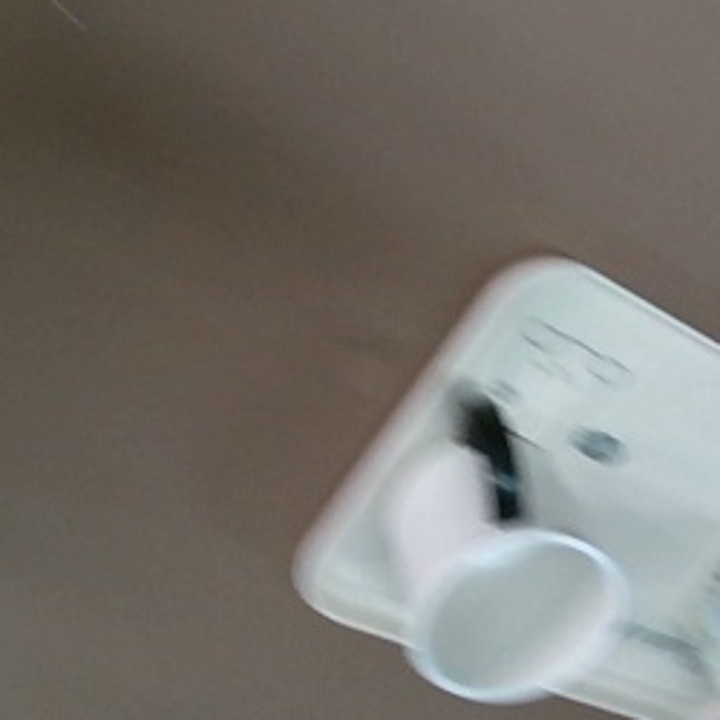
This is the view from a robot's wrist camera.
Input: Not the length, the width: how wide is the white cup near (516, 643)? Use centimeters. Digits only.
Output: 8.1
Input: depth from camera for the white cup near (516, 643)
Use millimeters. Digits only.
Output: 498
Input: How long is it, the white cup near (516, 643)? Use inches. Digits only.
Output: 4.6
